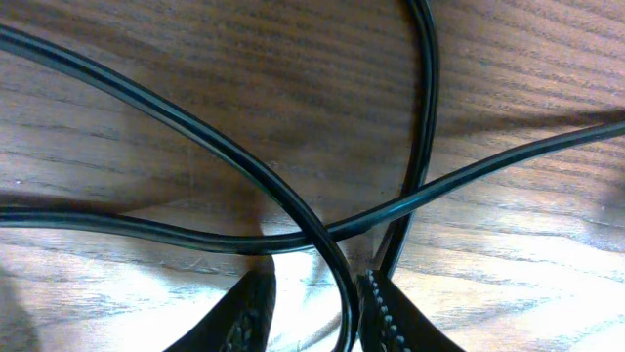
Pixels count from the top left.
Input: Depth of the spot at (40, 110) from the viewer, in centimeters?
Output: 6.9 centimeters
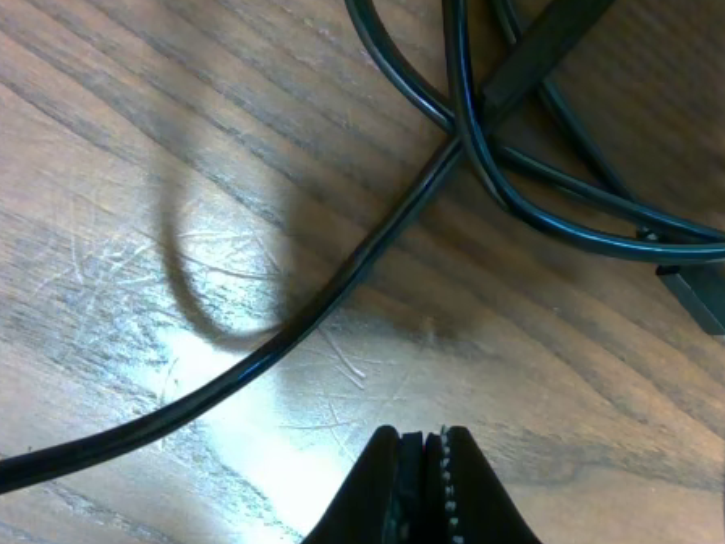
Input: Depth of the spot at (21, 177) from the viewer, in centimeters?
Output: 11.1 centimeters
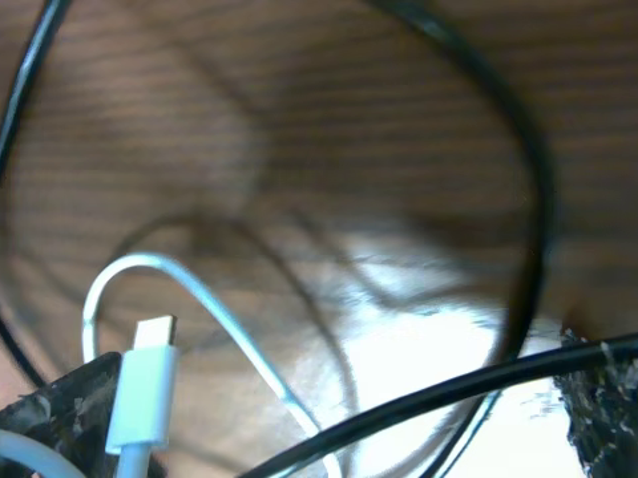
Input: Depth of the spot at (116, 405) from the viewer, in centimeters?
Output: 8.8 centimeters
